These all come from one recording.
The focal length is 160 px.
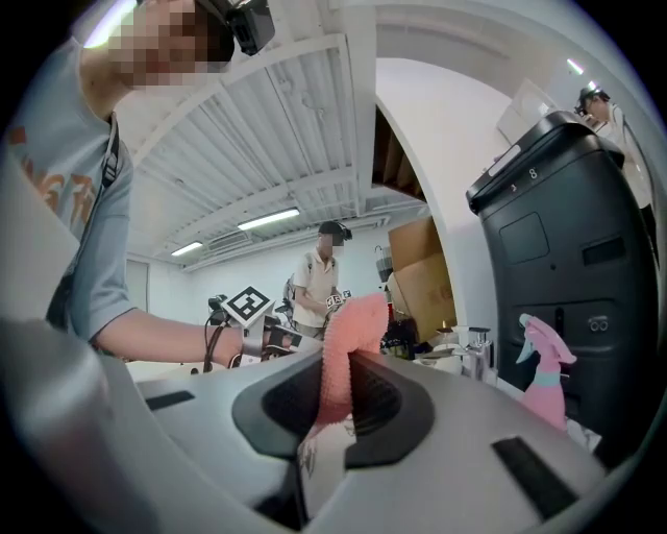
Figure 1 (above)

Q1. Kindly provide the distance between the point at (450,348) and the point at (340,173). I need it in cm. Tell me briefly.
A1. About 256 centimeters, straight-line.

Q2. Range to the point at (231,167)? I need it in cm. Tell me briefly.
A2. About 174 centimeters from the camera.

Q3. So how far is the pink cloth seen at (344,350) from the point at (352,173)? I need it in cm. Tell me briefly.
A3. They're about 251 centimeters apart.

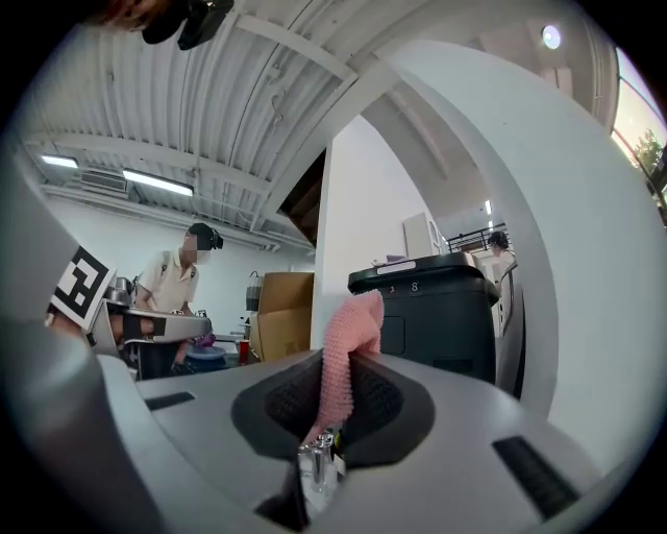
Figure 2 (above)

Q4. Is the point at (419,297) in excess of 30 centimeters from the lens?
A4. Yes

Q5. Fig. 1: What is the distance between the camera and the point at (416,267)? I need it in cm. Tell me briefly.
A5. It's 89 centimeters away.

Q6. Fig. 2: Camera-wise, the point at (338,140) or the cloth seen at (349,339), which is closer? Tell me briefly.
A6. The cloth seen at (349,339) is closer to the camera.

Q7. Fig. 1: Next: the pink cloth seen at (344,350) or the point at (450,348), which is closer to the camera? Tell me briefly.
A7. The pink cloth seen at (344,350) is closest.

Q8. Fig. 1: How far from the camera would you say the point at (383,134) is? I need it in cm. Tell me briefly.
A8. It's roughly 153 centimeters from the lens.

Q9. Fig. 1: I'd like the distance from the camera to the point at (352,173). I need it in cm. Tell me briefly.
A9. 209 centimeters.

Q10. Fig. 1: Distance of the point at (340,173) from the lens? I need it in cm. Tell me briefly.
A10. I'd say 221 centimeters.

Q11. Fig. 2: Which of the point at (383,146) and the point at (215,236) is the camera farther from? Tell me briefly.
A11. The point at (383,146) is more distant.

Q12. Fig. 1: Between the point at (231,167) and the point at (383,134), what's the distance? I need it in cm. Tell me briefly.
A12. Close to 207 centimeters.

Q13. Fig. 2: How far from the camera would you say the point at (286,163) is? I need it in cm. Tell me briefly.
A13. Looks like 153 centimeters.

